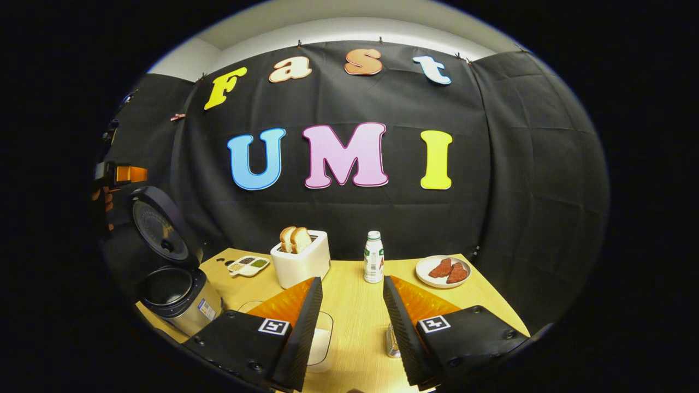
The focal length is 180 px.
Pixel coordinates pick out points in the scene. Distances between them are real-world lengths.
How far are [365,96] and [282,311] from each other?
2.929 feet

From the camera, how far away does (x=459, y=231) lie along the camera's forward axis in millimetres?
773

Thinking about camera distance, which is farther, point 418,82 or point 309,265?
point 418,82

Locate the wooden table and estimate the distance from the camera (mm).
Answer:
(355, 305), 422 mm

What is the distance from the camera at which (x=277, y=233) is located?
0.79m

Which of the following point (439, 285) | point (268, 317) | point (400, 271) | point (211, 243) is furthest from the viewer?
point (211, 243)

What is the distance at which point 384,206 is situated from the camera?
76.4 centimetres

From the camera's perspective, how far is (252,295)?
1.419 ft

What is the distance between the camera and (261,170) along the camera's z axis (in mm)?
750

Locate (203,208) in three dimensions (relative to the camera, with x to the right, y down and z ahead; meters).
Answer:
(-0.857, 0.052, 0.758)

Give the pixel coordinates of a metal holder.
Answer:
[392, 340]

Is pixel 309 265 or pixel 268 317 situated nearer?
pixel 268 317

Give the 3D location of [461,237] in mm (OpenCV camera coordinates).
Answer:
(578, 219, 776)

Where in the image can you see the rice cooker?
(177,284)

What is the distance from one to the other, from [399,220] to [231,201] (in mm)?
845

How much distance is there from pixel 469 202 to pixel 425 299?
0.87 meters

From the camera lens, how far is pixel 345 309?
406mm

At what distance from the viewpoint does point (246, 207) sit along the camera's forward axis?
77.3 cm

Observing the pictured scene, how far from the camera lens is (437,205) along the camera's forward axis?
0.76 m

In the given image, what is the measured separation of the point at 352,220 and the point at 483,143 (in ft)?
2.79
